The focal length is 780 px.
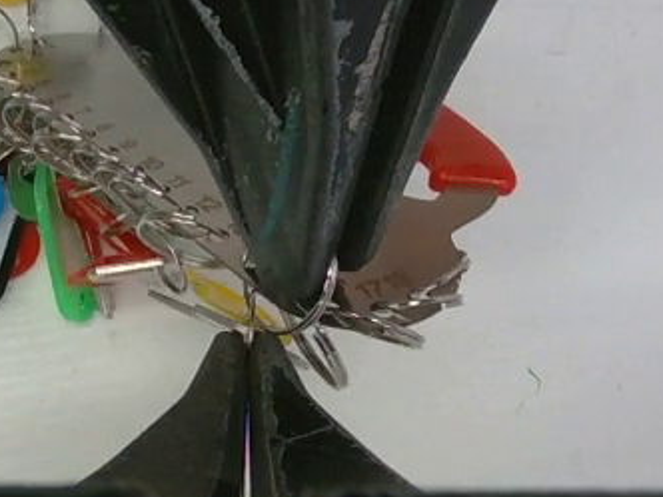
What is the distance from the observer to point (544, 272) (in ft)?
0.984

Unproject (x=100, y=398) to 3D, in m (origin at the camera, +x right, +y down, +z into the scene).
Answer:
(-0.071, 0.046, 0.233)

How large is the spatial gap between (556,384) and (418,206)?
0.165 meters

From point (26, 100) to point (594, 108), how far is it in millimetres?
210

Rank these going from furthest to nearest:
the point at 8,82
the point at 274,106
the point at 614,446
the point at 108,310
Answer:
1. the point at 614,446
2. the point at 108,310
3. the point at 8,82
4. the point at 274,106

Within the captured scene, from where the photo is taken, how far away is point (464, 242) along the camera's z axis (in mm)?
285

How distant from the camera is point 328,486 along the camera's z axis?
0.077m

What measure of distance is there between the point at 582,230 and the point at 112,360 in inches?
7.18

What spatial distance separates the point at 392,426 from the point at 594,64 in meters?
0.157

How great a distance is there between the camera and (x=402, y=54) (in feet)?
0.354

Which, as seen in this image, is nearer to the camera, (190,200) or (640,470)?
(190,200)

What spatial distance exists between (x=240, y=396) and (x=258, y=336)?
3.0cm

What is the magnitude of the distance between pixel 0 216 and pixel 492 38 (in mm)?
181

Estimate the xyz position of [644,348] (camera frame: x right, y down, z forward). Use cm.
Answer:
(12.4, 4.0, 32.2)

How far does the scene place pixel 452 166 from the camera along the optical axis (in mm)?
168

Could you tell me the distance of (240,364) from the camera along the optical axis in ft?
0.405

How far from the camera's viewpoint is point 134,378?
0.237 metres

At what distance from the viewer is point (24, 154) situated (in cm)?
20.8

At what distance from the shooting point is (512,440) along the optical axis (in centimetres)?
29.6

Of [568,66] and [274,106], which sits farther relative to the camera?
[568,66]

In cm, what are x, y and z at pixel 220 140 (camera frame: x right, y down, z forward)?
(-1.8, -1.7, 12.4)

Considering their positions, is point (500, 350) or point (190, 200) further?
point (500, 350)

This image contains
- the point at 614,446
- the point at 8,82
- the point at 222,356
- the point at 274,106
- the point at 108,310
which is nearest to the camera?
the point at 274,106
